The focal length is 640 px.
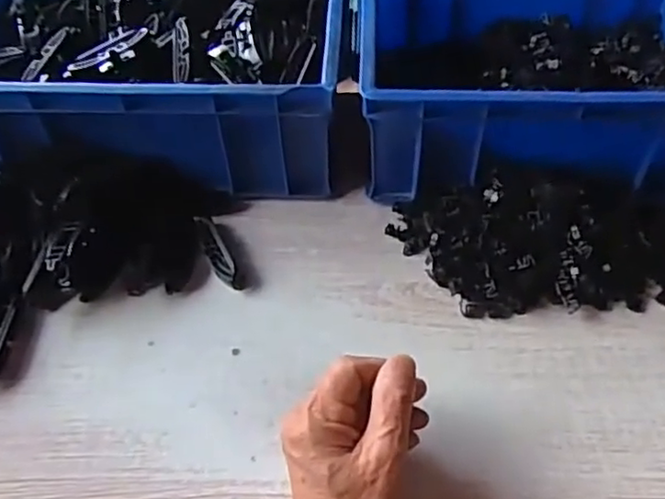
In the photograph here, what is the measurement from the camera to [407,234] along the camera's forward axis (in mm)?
551

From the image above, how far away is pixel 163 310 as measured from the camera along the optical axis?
517 mm

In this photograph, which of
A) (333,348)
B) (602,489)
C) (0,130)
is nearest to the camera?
(602,489)

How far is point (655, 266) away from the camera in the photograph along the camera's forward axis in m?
0.515

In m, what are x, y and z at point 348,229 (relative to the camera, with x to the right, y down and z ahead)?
(0.015, -0.018, 0.570)

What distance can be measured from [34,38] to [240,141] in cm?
21.2

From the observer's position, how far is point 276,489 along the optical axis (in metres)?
0.426

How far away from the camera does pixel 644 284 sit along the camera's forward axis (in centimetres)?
51.0

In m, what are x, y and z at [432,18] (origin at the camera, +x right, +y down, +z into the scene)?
(0.111, -0.257, 0.696)

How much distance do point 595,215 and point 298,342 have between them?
0.845 feet

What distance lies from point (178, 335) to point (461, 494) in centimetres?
23.5

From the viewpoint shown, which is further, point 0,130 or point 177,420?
point 0,130

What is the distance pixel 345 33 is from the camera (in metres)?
0.584

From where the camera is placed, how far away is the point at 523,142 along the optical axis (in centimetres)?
50.9

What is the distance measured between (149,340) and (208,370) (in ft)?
0.189

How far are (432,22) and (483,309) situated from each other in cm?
35.8

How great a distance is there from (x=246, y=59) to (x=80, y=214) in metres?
0.187

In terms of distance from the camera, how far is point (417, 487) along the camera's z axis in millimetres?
420

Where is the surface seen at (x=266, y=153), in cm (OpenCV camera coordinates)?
(-5.6, -8.2, 54.6)

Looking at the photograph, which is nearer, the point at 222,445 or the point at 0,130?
the point at 222,445

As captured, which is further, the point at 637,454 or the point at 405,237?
the point at 405,237

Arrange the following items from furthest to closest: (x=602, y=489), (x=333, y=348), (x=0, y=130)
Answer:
(x=0, y=130), (x=333, y=348), (x=602, y=489)

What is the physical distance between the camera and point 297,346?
19.34 inches
